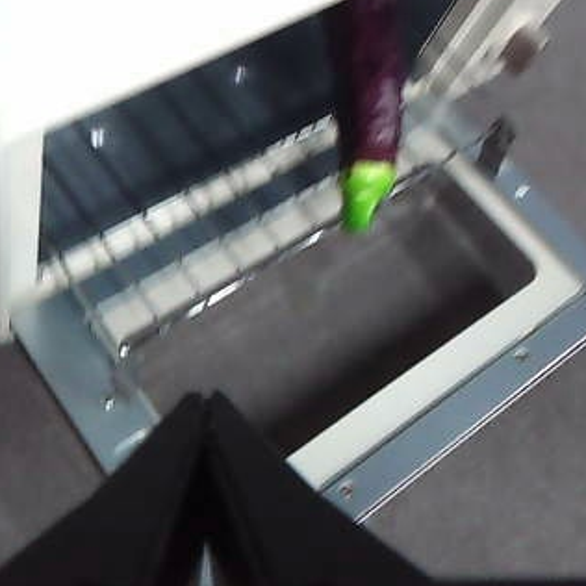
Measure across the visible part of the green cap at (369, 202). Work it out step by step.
Physical span: about 3.3 cm
Opposite edges: (369, 160), (369, 229)
Apparent span = 229 - 160 = 69 px
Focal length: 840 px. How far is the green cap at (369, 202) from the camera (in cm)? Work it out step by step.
Depth = focal length * physical span / apparent span = 840 * 3.3 / 69 = 40.2 cm
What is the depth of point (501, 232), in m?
0.479
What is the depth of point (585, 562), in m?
0.434
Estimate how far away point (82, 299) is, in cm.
40.6
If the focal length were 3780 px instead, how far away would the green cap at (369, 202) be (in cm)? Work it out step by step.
Depth = focal length * physical span / apparent span = 3780 * 3.3 / 69 = 180.8 cm
